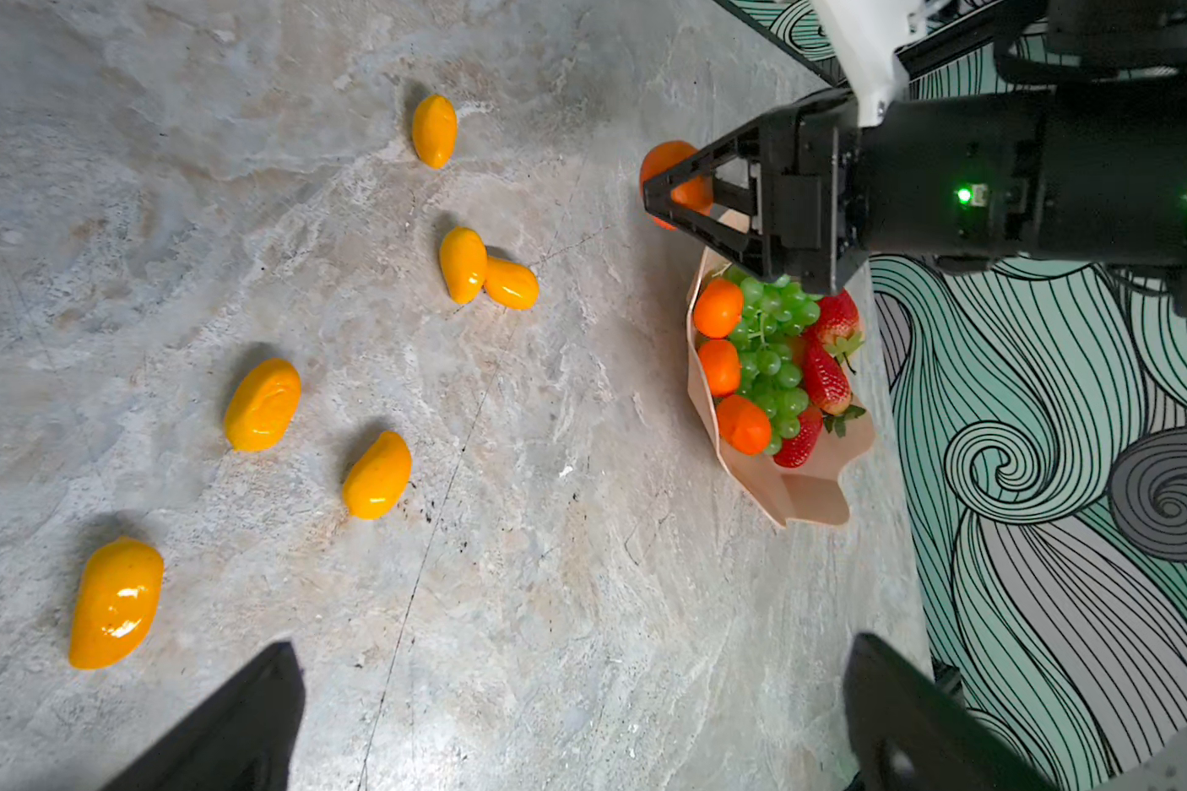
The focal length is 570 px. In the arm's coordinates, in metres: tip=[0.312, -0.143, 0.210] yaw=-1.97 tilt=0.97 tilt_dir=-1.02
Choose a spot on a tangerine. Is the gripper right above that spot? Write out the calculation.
Tangerine: at (663, 165)
Going straight down, the gripper lands at: (272, 561)
Error right in the image ~ 0.132 m
Error up in the image ~ 0.177 m
Image right, in the arm's axes = (cos(yaw), sin(yaw)) = (cos(-1.97), sin(-1.97)) = (-0.389, -0.921)
Image up, in the arm's axes = (-sin(yaw), cos(yaw)) = (0.921, -0.389)
Move = error right * image right + error up * image up = 0.132 * (-0.389, -0.921) + 0.177 * (0.921, -0.389) = (0.112, -0.190) m
Goal = tip + move = (0.312, -0.143) + (0.112, -0.190) = (0.424, -0.333) m
Distance to move = sqrt(0.112**2 + (-0.190)**2) = 0.221 m
Lined up (within 0.02 m)? 0.221 >= 0.02, so no
